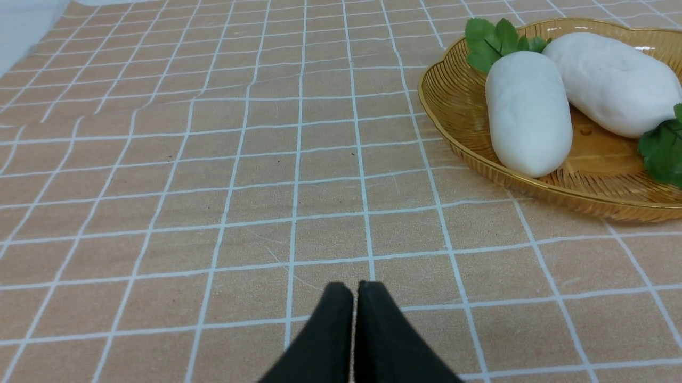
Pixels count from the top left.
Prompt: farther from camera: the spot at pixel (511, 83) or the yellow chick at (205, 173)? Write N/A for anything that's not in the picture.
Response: N/A

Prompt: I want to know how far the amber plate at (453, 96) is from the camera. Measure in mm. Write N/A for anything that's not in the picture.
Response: 391

